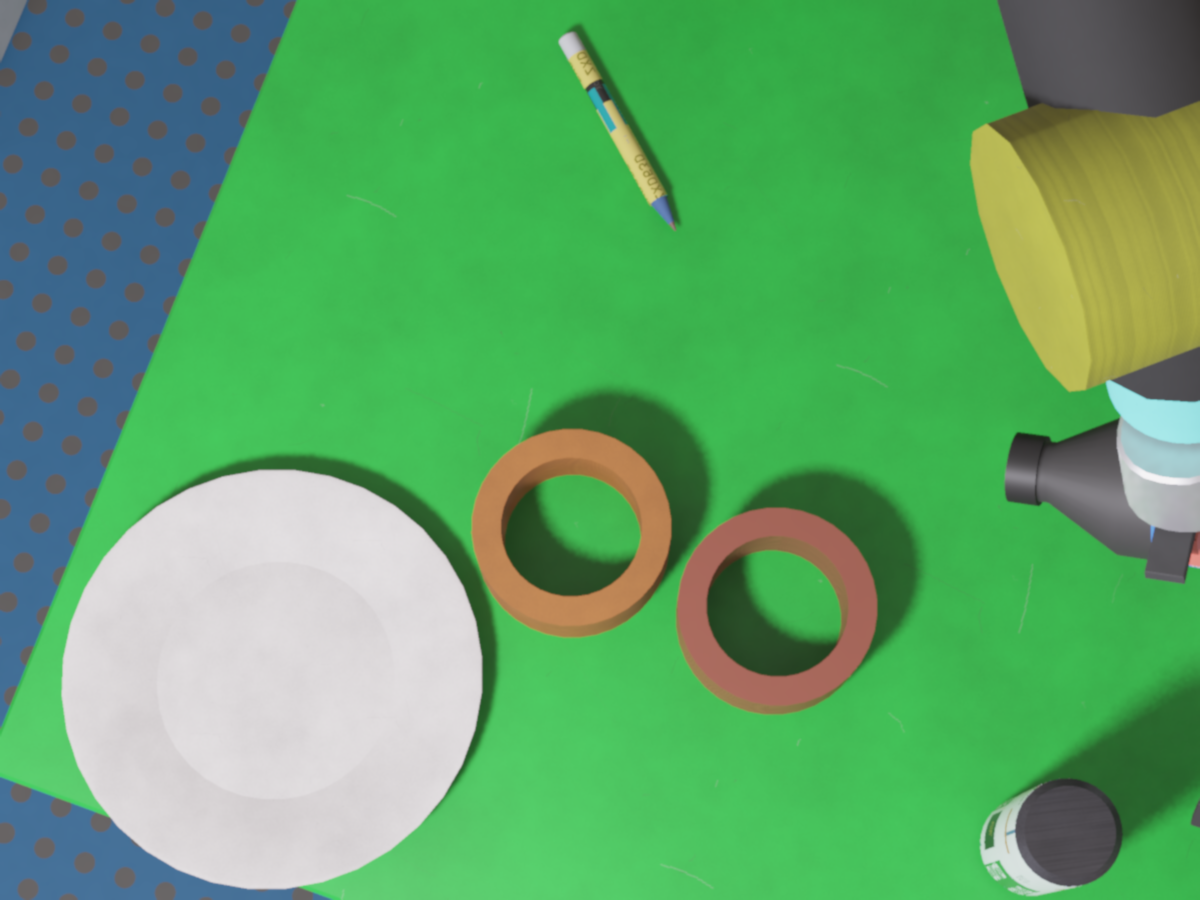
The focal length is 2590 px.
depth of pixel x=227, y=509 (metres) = 1.4
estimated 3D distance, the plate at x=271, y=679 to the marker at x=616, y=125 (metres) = 0.4
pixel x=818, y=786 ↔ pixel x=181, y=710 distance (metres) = 0.4
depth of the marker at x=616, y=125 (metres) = 1.5
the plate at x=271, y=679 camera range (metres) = 1.4
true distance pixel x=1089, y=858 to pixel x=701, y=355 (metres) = 0.4
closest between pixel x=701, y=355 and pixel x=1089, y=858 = pixel x=1089, y=858
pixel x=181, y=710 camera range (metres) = 1.4
